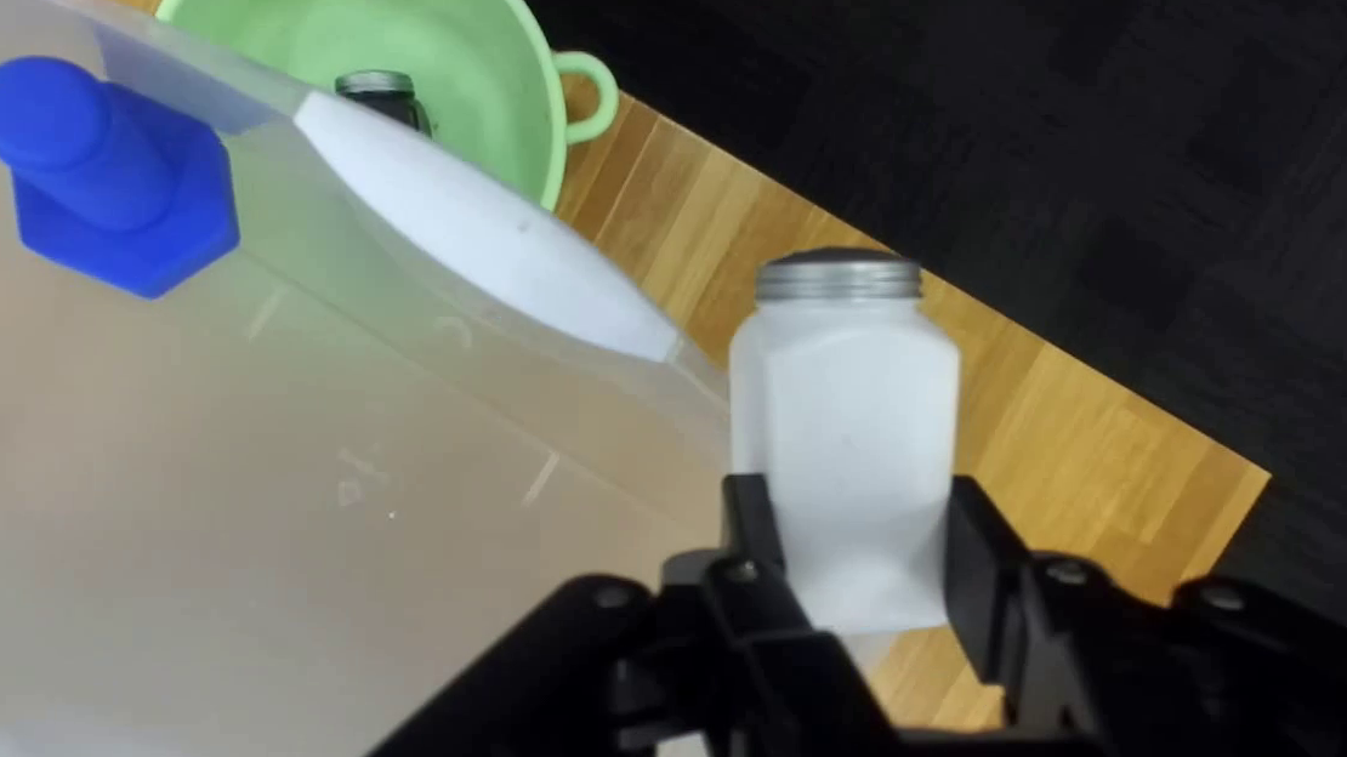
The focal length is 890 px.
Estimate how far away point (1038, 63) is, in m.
1.199
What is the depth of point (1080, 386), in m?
0.456
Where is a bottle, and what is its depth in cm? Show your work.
Position in the image: (843, 364)
Opposite edges: (732, 441), (954, 441)
Span in pixels = 954 − 732 = 222 px
Physical span ≈ 4.0 cm
Depth = focal length × physical span ÷ span in pixels = 890 × 4.0 ÷ 222 = 16.0 cm
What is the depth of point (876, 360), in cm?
15.6
